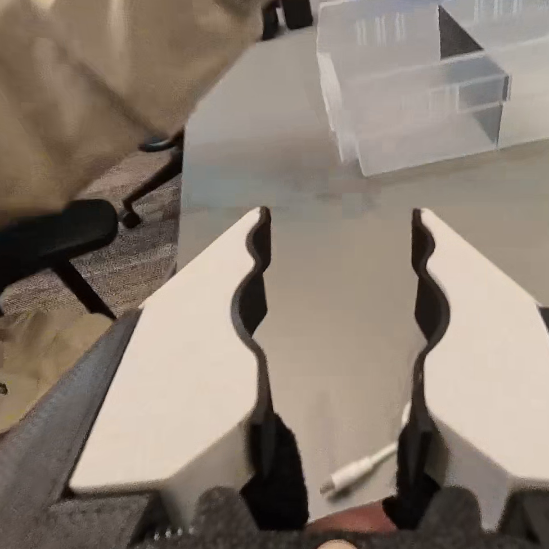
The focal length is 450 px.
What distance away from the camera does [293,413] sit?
284 millimetres

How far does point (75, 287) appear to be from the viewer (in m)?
0.65

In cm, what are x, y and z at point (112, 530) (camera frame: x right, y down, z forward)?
(-1.9, 3.2, 6.2)

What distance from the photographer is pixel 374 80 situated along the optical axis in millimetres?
346

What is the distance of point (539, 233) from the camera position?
0.32m

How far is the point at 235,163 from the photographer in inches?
19.87

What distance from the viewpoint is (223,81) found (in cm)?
67.5

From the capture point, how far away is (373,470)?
0.25m

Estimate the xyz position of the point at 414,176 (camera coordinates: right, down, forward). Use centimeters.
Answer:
(13.6, -9.4, 40.8)

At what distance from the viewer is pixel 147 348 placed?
0.289 feet

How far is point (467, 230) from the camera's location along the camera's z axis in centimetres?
34.5
